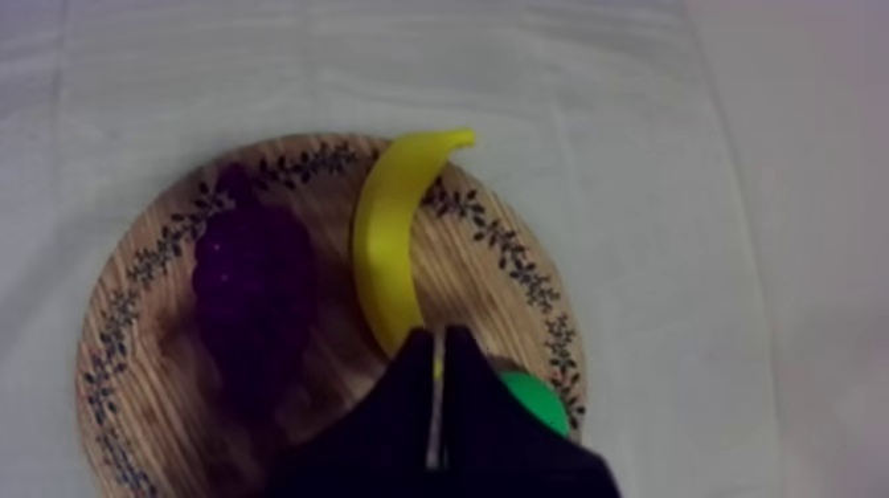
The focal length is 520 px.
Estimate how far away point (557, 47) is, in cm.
36.2
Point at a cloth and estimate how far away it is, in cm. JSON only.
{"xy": [150, 84], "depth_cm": 25.5}
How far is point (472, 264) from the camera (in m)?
0.309
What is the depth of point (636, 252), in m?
0.362
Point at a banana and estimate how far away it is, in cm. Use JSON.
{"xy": [412, 162], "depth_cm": 27.5}
